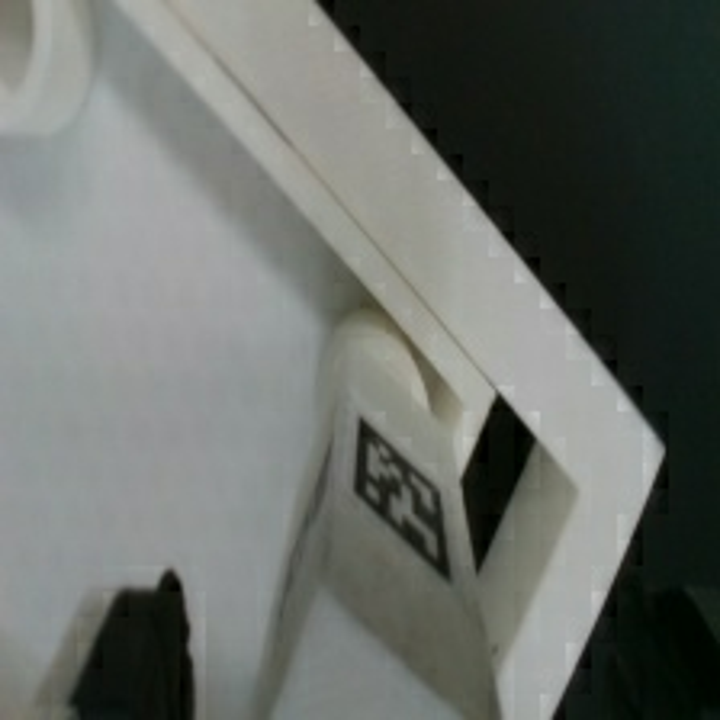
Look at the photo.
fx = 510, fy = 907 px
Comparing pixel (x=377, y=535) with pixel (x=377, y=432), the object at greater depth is pixel (x=377, y=432).
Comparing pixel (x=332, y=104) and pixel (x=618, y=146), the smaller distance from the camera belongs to pixel (x=332, y=104).
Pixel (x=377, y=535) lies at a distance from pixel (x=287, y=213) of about 91mm.
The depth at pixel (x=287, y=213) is 160mm.
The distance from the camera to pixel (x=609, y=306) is 174mm.
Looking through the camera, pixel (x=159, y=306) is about 160mm away.
